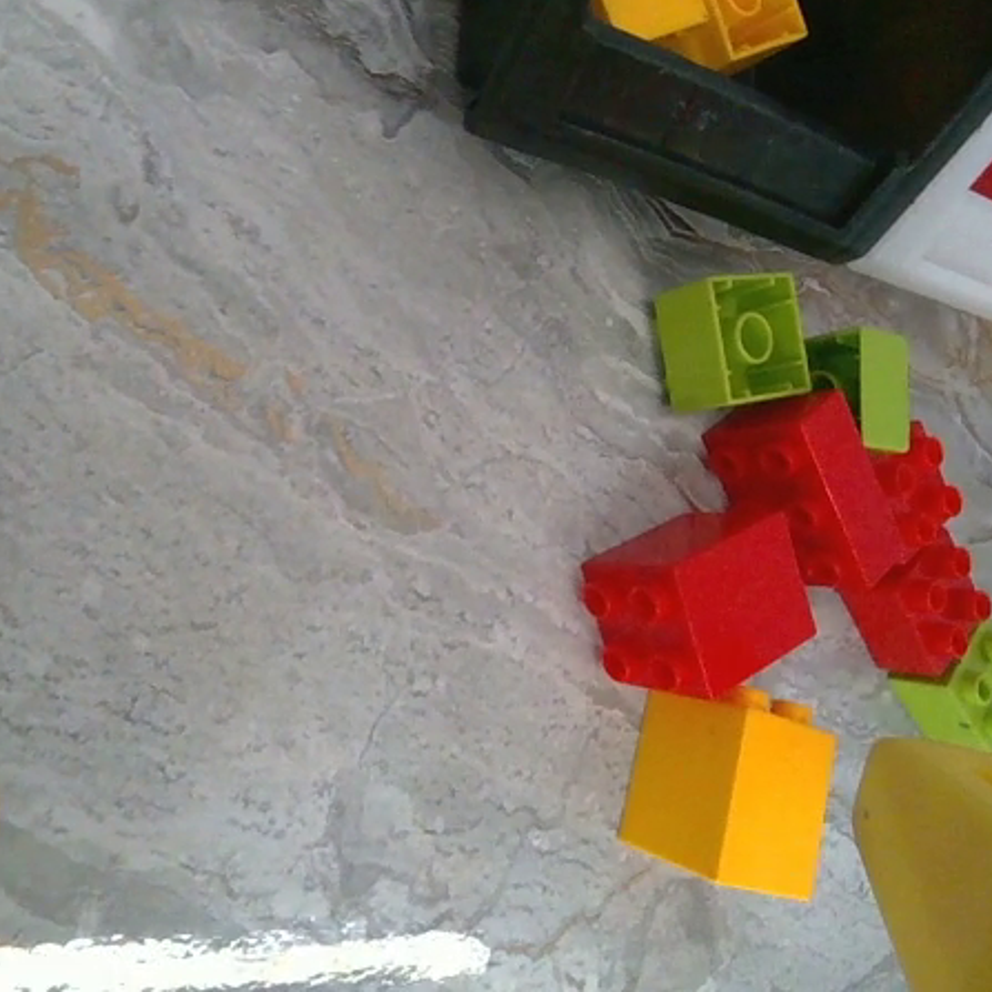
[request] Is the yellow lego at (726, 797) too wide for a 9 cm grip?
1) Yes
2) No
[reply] 2) No
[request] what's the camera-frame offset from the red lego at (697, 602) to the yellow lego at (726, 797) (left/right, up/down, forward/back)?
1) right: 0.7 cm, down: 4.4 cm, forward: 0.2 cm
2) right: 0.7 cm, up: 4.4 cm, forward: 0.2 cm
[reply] 1) right: 0.7 cm, down: 4.4 cm, forward: 0.2 cm
